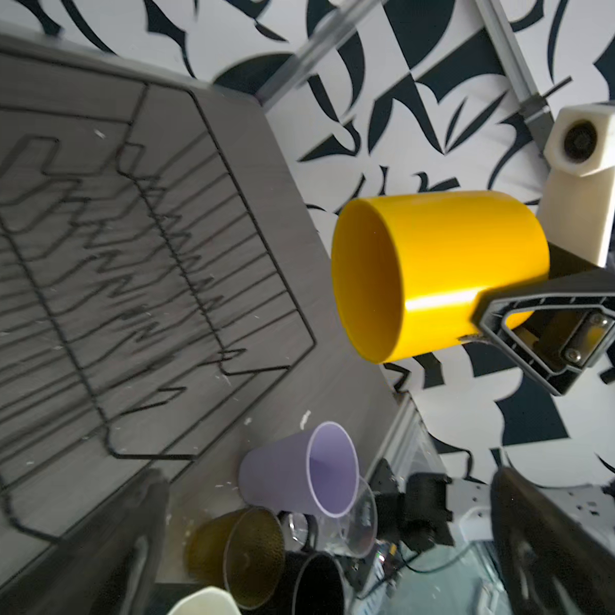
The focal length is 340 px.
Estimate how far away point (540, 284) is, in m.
0.167
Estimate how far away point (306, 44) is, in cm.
71.1
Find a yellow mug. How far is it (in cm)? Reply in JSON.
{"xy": [431, 248], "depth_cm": 15.1}
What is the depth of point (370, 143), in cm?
72.9
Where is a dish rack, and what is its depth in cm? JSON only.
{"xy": [62, 314], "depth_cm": 32.7}
